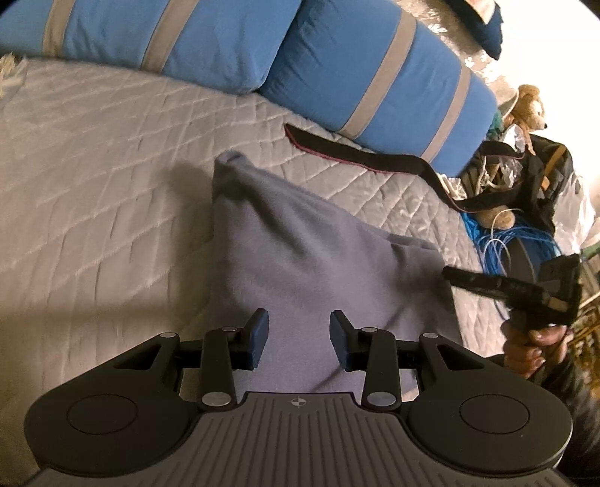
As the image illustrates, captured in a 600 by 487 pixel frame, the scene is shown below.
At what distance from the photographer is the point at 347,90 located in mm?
466

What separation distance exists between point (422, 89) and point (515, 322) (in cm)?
49.5

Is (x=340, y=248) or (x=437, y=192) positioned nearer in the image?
(x=340, y=248)

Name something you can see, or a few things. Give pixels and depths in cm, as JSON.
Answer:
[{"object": "quilted bed", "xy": [94, 187], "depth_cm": 21.9}, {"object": "black strap", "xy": [360, 157], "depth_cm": 52.6}]

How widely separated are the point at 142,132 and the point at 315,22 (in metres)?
0.351

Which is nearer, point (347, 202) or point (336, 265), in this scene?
point (336, 265)

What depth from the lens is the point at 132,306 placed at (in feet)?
0.614

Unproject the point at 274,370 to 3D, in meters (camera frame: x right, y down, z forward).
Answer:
(-0.015, 0.079, 0.177)

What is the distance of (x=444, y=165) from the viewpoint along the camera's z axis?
64.3 cm

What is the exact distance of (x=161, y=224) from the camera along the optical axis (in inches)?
9.41

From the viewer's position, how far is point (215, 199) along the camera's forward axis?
0.788 feet

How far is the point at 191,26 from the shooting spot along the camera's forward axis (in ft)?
1.005

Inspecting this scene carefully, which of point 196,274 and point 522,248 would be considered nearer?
point 196,274

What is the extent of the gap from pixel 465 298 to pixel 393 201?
0.760ft

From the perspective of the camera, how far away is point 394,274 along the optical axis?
0.275m

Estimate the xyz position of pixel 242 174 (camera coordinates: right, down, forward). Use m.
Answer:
(-0.047, -0.067, 0.230)

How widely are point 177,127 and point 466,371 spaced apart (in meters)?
0.387

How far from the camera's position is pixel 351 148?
0.520 metres
